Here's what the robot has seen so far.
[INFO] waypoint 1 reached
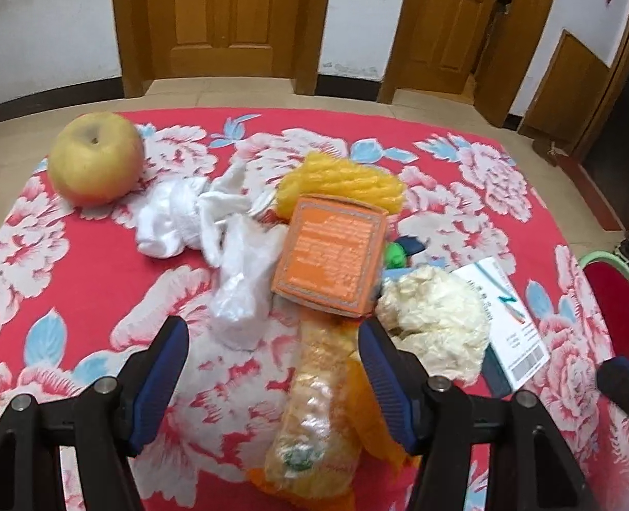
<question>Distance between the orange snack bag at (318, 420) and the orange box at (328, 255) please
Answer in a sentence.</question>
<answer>I get 7.2 cm.</answer>
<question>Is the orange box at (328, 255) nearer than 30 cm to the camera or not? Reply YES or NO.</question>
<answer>YES</answer>
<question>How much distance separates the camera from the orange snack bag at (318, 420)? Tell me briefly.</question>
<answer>Depth: 12.3 cm.</answer>
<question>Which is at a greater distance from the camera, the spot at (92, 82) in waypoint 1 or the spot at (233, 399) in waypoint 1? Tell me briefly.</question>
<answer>the spot at (92, 82) in waypoint 1</answer>
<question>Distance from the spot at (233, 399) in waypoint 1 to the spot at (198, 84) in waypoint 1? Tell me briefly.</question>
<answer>Looks like 168.3 cm.</answer>
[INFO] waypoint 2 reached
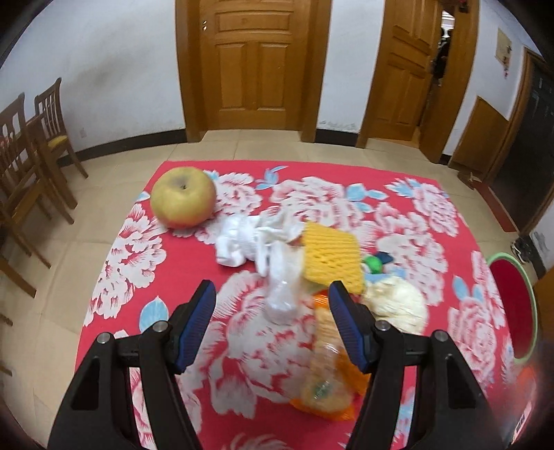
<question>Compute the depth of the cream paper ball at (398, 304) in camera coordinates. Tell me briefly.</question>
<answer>Looks like 13.5 cm.</answer>
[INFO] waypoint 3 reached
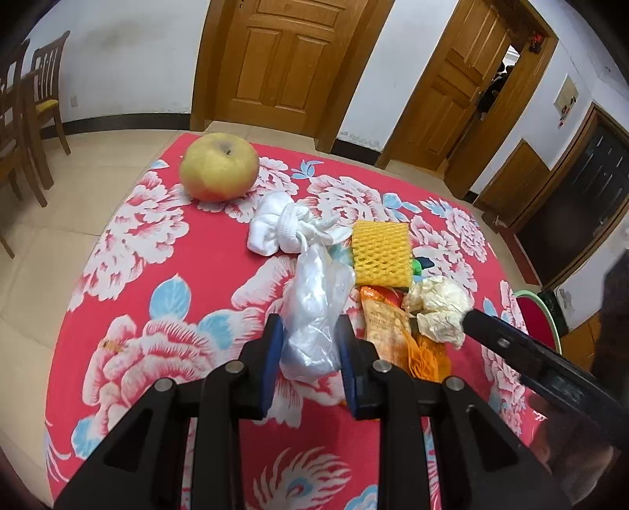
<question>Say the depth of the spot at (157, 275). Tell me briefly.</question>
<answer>15.9 cm or so.</answer>
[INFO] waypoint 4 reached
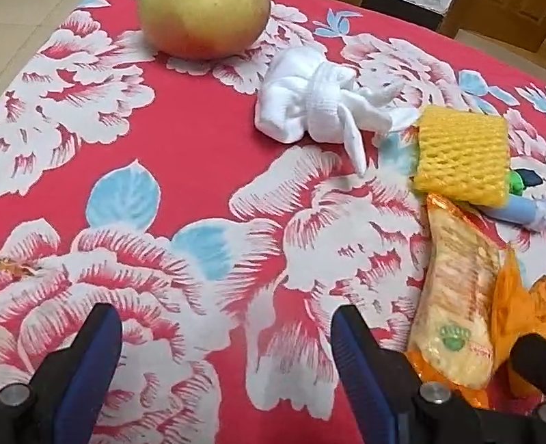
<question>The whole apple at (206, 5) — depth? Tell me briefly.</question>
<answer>Close to 19.6 cm.</answer>
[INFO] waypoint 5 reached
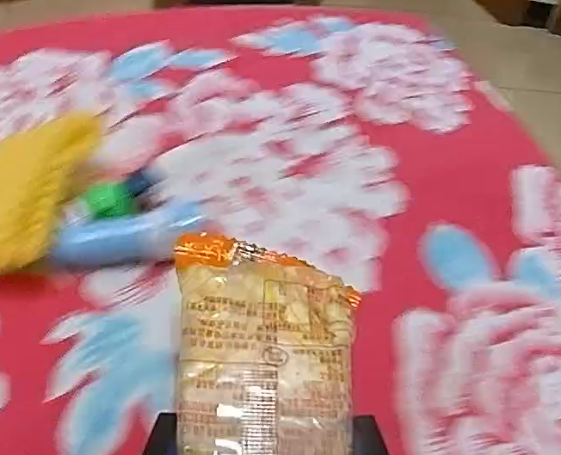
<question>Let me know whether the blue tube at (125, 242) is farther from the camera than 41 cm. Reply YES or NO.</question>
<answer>NO</answer>
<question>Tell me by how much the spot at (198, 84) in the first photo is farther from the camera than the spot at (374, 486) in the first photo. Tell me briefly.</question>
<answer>128.0 cm more distance.</answer>
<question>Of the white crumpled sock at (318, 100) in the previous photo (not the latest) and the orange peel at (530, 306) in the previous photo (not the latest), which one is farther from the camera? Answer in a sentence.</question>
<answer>The white crumpled sock, it's more distant.</answer>
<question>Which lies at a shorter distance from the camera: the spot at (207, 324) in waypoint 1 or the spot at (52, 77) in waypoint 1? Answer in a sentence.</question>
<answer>The spot at (207, 324) in waypoint 1 is the nearer one.</answer>
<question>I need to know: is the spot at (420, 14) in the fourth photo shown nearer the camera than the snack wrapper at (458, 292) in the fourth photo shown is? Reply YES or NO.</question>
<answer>NO</answer>
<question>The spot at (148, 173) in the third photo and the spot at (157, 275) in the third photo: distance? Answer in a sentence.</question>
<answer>They're about 14.9 cm apart.</answer>
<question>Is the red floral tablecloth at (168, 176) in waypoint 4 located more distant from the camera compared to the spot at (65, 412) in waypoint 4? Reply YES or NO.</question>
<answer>YES</answer>
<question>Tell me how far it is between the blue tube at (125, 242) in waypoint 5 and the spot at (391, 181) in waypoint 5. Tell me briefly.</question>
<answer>Somewhere around 13.1 cm.</answer>
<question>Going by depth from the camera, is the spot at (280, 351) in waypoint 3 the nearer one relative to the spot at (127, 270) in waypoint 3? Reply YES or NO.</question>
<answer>YES</answer>
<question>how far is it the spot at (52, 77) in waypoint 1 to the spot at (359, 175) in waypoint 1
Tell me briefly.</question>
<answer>Best guess: 184.4 cm.</answer>
